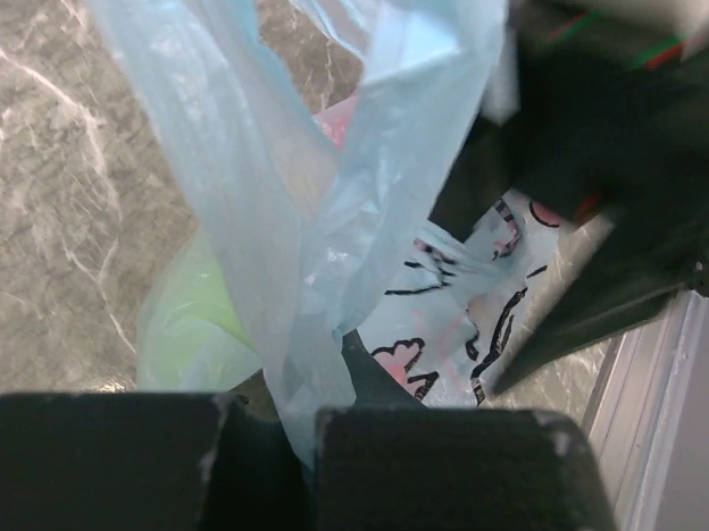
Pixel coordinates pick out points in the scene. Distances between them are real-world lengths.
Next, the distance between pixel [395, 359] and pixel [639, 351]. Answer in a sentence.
They're about 14 inches apart.

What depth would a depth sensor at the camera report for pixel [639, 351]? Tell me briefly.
17 inches from the camera.

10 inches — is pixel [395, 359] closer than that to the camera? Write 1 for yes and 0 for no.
1

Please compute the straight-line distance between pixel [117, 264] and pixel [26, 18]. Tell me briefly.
Close to 7 inches.

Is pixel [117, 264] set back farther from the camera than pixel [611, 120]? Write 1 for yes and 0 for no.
1

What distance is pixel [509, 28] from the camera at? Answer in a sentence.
I'd say 6 inches.

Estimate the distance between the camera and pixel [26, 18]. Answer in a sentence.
It's about 12 inches away.

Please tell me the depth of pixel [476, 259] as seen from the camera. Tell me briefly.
9 inches or so.

